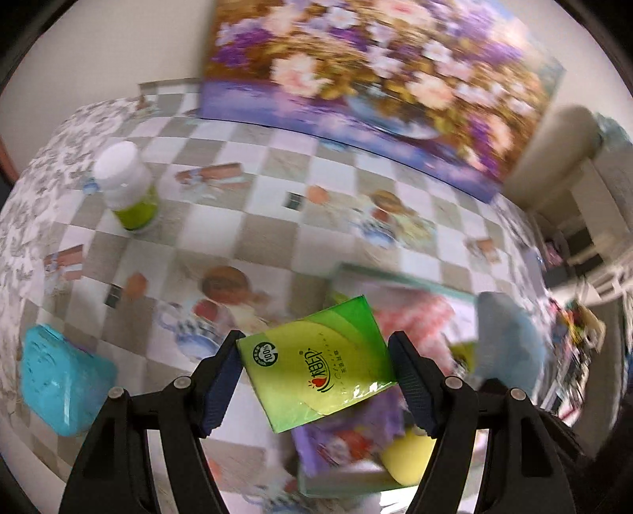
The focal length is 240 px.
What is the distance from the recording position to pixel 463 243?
34.2 centimetres

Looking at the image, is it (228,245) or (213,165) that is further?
(213,165)

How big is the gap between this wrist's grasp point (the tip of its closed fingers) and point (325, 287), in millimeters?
132

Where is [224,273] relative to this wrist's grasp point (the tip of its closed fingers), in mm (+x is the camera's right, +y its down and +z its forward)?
(-95, -33, 111)

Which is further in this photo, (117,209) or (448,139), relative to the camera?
(448,139)

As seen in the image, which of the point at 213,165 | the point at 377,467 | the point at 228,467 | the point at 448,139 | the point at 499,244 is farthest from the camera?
the point at 499,244

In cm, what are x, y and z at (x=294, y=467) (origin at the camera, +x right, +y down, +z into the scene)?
(-2.0, 19.3, 18.2)

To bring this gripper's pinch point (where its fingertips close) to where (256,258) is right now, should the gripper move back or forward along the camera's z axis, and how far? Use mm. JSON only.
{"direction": "forward", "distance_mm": 125}

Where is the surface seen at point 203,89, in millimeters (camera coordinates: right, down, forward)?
(-181, -295, 280)

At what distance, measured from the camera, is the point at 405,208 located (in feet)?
1.10

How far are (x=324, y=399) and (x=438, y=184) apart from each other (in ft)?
1.39

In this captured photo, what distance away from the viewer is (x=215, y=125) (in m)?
0.32

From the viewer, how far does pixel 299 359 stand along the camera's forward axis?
100mm

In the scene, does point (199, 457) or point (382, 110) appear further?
point (382, 110)

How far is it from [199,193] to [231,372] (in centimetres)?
25.1

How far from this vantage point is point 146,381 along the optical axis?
0.18m

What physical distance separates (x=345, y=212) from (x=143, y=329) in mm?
276

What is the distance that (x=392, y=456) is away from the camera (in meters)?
0.17

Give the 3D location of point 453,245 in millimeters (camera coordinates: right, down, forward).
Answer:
(215, -41, 334)

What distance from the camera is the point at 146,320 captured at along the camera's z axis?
7.95 inches

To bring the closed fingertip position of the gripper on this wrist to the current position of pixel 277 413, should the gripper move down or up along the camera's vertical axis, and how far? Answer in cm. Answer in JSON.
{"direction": "down", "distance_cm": 2.8}

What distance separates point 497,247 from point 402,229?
235mm

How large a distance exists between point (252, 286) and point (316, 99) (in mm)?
293

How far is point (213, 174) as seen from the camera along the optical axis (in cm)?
28.4

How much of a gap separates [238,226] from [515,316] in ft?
0.91

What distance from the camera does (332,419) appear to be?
0.18m

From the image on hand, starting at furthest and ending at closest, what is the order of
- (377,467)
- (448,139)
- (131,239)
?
1. (448,139)
2. (131,239)
3. (377,467)
